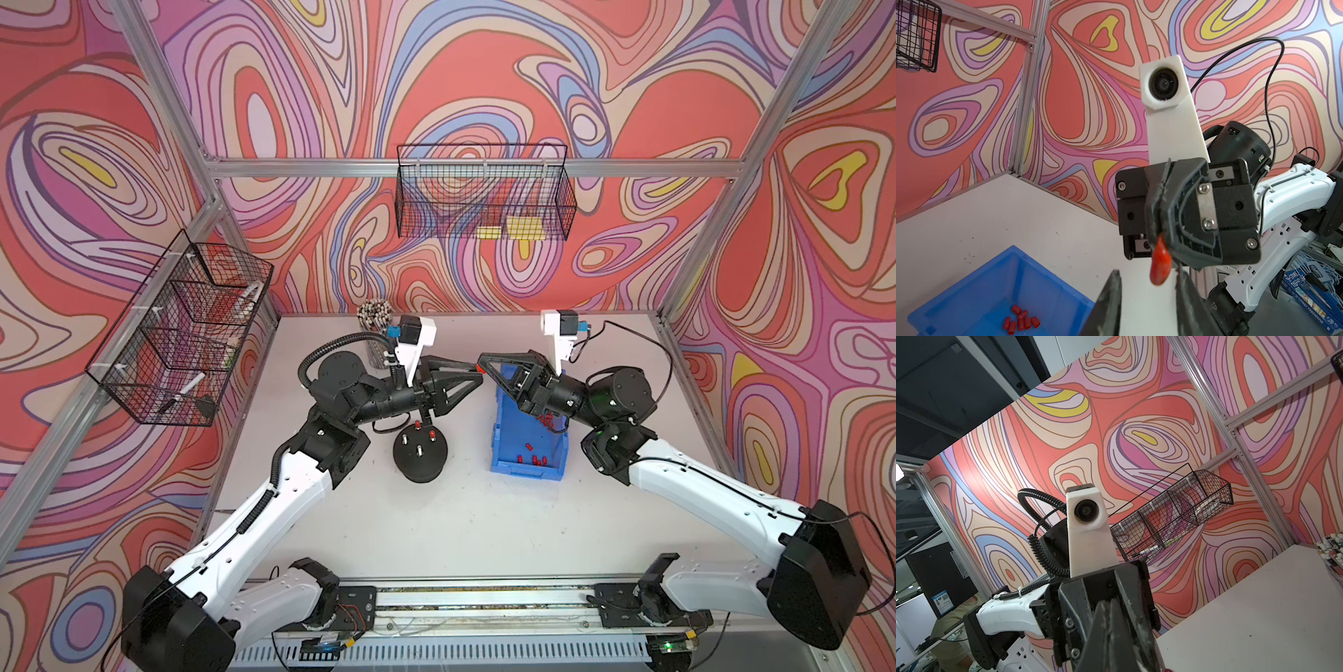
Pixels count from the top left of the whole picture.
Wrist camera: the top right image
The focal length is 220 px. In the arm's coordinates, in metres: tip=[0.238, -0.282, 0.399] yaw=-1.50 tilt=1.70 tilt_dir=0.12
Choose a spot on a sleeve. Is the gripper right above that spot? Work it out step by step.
Sleeve: at (1160, 264)
Spot straight below the gripper: (1147, 282)
Gap right in the image ≈ 0.001 m
Gap up in the image ≈ -0.003 m
Image right, in the arm's axes = (cos(yaw), sin(yaw)) = (cos(-1.50), sin(-1.50)) = (0.071, -0.997)
Image up, in the arm's axes = (-sin(yaw), cos(yaw)) = (0.997, 0.071)
Move = gap right × image right + gap up × image up = 0.001 × (0.071, -0.997) + (-0.003) × (0.997, 0.071) = (-0.003, -0.001) m
Goal = tip + move = (0.238, -0.282) + (-0.003, -0.001) = (0.235, -0.283) m
Distance to move = √((-0.003)² + (-0.001)²) = 0.003 m
Lined up (within 0.02 m)? 0.003 < 0.02, so yes
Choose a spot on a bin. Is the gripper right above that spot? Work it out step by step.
Bin: at (986, 271)
Spot straight below the gripper: (1147, 282)
Gap right in the image ≈ -0.181 m
Gap up in the image ≈ 0.211 m
Image right, in the arm's axes = (cos(yaw), sin(yaw)) = (cos(-1.50), sin(-1.50)) = (0.071, -0.997)
Image up, in the arm's axes = (-sin(yaw), cos(yaw)) = (0.997, 0.071)
Move = gap right × image right + gap up × image up = -0.181 × (0.071, -0.997) + 0.211 × (0.997, 0.071) = (0.198, 0.195) m
Goal = tip + move = (0.238, -0.282) + (0.198, 0.195) = (0.436, -0.087) m
Distance to move = √(0.198² + 0.195²) = 0.278 m
Lined up (within 0.02 m)? 0.278 ≥ 0.02, so no
